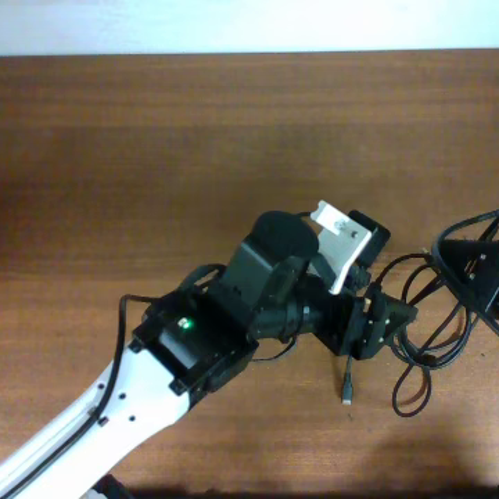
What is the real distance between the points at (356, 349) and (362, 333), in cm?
1.9
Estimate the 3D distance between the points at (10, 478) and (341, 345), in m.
0.30
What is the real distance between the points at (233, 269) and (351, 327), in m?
0.14
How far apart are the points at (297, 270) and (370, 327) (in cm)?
11.8
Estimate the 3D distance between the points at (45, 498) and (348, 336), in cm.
29.0
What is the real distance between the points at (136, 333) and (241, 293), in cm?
8.8
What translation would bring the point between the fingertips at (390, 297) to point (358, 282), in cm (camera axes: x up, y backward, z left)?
1.5, -2.1, 3.1
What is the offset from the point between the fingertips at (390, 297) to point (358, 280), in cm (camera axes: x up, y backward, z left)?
1.7, -2.2, 3.1
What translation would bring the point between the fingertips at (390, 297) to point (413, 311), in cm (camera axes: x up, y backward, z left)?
-1.1, 3.7, -1.7
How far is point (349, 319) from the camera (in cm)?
58.1
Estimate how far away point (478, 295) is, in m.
0.56
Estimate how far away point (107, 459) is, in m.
0.46
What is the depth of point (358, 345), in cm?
60.3
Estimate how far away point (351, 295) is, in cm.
57.8
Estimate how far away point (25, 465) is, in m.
0.43
